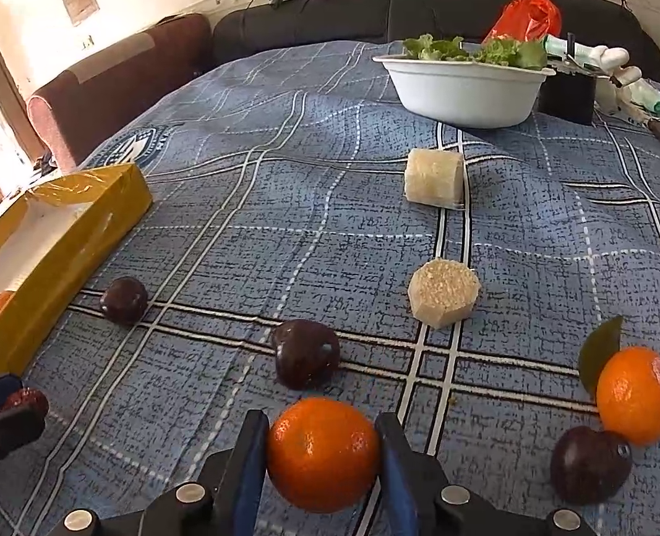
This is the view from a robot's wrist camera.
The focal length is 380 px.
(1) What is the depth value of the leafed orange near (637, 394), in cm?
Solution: Approximately 9.1 cm.
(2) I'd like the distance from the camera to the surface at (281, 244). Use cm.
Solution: Estimated at 22.3 cm.
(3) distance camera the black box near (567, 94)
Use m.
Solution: 0.271 m from the camera.
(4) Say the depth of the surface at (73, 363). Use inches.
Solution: It's roughly 7.2 in from the lens.
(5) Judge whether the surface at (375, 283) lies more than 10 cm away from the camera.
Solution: yes
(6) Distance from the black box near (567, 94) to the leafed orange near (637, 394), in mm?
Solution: They're about 293 mm apart.
